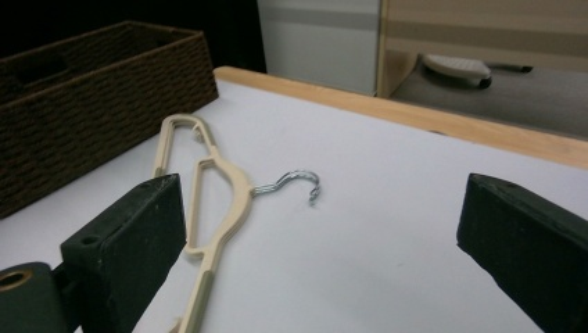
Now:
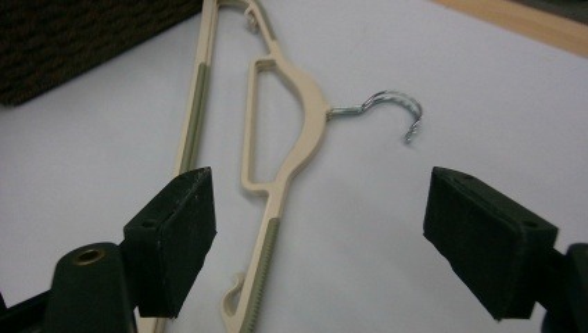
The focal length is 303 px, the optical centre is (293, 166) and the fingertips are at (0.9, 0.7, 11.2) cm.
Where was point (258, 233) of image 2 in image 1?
[195, 283]
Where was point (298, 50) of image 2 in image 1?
[232, 150]
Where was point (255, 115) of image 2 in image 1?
[198, 200]
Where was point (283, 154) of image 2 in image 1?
[218, 225]
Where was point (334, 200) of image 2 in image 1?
[256, 253]
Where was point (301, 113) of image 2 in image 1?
[232, 193]
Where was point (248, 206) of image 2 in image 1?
[190, 267]
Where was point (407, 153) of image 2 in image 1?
[313, 213]
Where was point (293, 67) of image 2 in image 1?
[227, 162]
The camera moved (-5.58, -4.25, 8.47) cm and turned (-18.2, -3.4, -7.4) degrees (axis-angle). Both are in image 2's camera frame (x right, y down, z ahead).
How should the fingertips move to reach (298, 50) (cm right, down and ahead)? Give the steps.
Same point in image 1: (232, 150)
Lens distortion: small
Without the rotation = (232, 150) rotated by (18.2, 3.4, 7.4) degrees = (256, 42)
Parallax in x = 256 - 298 = -42 px
Pixels from centre = 256 - 293 = -37 px
Depth = (focal length * move right - pixels from centre * move ahead) / parallax = (303 * (-5.58) - (-37) * 8.47) / (-42) = (-1690.74 - (-313.39)) / (-42) = -1377.35 / (-42) = 32.8 cm
Right of the camera = (x - centre x) * depth / focal length = (298 - 293) * 32.8 / 303 = 0.5 cm
Down from the camera = (y - centre y) * depth / focal length = (50 - 166) * 32.8 / 303 = -12.6 cm
Offset = (right, down, depth) - fingertips = (0.5, -12.6, 32.8) - (0.9, 0.7, 11.2) = (-0.4, -13.3, 21.6) cm
Would the fingertips close on that exact spot? no
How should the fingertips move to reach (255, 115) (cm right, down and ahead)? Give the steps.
Same point in image 1: (198, 200)
Lens distortion: small
Without the rotation = (198, 200) rotated by (18.2, 3.4, 7.4) degrees = (218, 92)
Parallax in x = 218 - 255 = -37 px
Pixels from centre = 218 - 293 = -75 px
Depth = (focal length * move right - pixels from centre * move ahead) / parallax = (303 * (-5.58) - (-75) * 8.47) / (-37) = (-1690.74 - (-635.25)) / (-37) = -1055.49 / (-37) = 28.5 cm
Right of the camera = (x - centre x) * depth / focal length = (255 - 293) * 28.5 / 303 = -3.6 cm
Down from the camera = (y - centre y) * depth / focal length = (115 - 166) * 28.5 / 303 = -4.8 cm
Offset = (right, down, depth) - fingertips = (-3.6, -4.8, 28.5) - (0.9, 0.7, 11.2) = (-4.5, -5.5, 17.3) cm
Would the fingertips close on that exact spot? no
